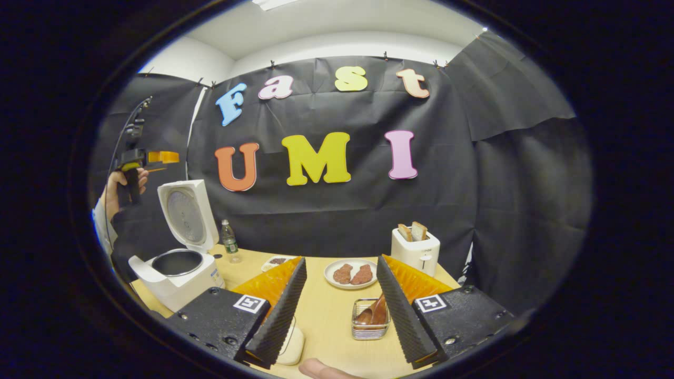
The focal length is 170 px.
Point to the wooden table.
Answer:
(326, 316)

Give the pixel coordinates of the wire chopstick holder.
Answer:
(370, 330)

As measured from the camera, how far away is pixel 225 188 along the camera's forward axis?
2.677ft

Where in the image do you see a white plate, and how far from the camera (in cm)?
(350, 273), 53.6 cm

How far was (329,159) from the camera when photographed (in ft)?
2.933

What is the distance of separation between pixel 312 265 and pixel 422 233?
0.446 meters

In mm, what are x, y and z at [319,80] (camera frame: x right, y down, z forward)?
(-126, -819, 863)

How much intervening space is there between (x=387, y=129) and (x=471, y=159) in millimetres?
563

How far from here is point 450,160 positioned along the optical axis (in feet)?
2.665

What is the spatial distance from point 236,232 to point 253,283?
0.968 metres

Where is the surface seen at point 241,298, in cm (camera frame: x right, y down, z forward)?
(-5.1, 6.4, 6.1)

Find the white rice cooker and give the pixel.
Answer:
(176, 279)

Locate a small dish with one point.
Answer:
[276,260]

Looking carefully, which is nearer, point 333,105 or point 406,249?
point 406,249

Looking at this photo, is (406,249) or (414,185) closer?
(406,249)

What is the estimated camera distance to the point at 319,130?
0.880 meters

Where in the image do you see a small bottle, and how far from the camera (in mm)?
[229,242], 574 mm

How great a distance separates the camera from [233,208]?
84.1 centimetres

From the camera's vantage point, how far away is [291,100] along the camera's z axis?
0.863 meters

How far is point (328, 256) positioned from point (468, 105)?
140.5 cm

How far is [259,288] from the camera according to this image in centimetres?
8.3

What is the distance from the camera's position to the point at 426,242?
446mm

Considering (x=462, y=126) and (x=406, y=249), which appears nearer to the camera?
(x=406, y=249)
